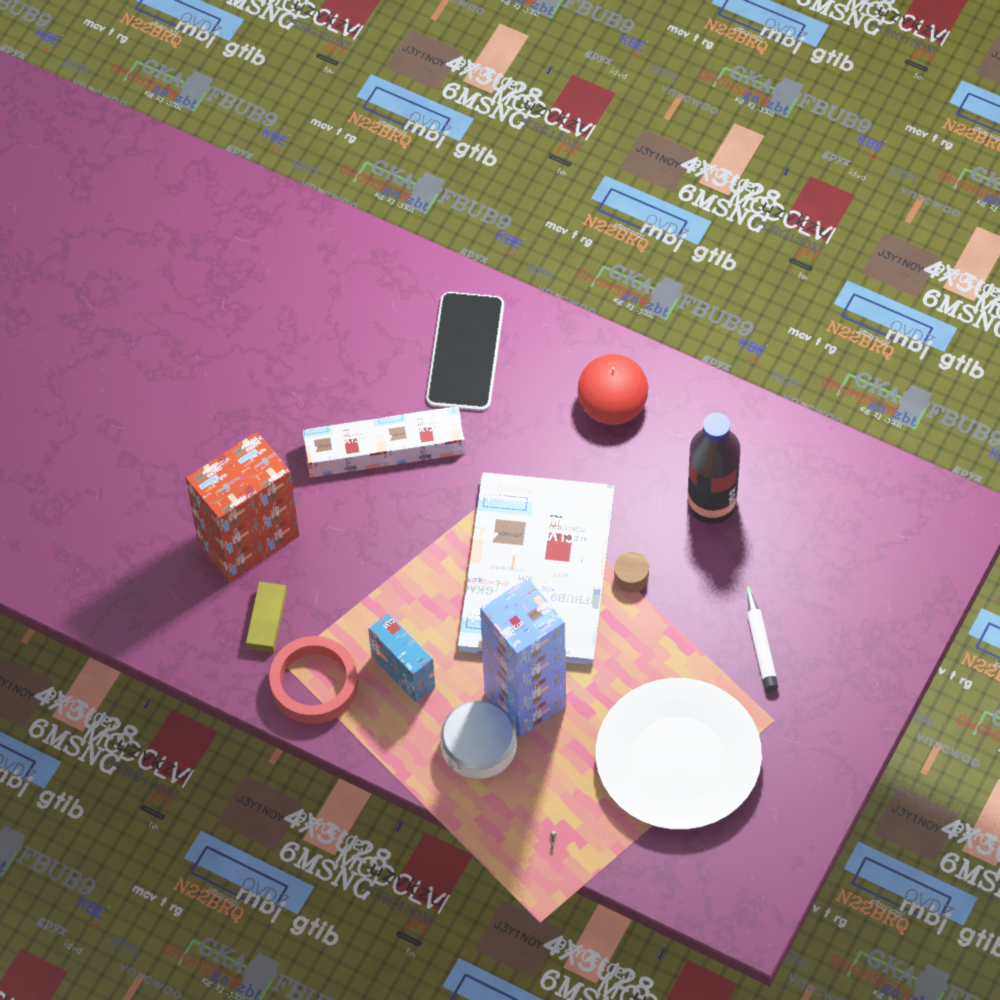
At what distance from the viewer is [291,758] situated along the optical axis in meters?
5.060

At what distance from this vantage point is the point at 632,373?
445.9cm

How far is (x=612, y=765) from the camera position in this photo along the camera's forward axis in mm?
4282

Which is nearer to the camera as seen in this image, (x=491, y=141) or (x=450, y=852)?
(x=450, y=852)

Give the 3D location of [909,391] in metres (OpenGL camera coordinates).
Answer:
(0.570, 0.151, -5.310)

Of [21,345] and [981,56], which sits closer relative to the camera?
[21,345]

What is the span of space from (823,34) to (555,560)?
1472 millimetres

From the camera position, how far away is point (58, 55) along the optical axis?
561.1cm

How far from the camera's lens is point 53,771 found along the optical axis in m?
5.058

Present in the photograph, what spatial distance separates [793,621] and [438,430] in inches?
18.62

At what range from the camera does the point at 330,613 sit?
4397 millimetres

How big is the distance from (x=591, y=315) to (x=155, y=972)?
1.054m

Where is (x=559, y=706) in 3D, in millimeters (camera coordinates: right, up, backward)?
(67, -234, -4319)

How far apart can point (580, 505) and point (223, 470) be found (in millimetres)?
428

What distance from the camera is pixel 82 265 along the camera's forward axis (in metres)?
4.630

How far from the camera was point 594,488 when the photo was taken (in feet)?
14.598

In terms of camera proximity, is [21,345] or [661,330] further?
[661,330]
